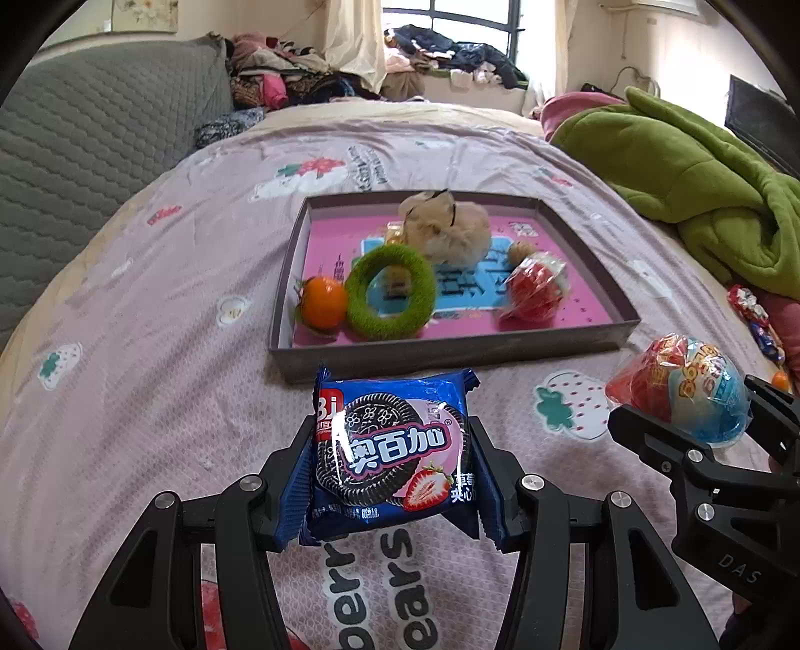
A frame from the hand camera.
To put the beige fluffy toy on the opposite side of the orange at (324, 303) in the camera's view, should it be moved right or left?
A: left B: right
A
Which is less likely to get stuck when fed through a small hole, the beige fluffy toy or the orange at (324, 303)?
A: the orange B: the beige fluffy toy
A
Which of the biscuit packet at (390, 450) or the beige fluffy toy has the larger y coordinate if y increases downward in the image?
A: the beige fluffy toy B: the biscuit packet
B
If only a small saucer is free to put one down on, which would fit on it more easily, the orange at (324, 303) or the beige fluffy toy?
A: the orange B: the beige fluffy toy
A
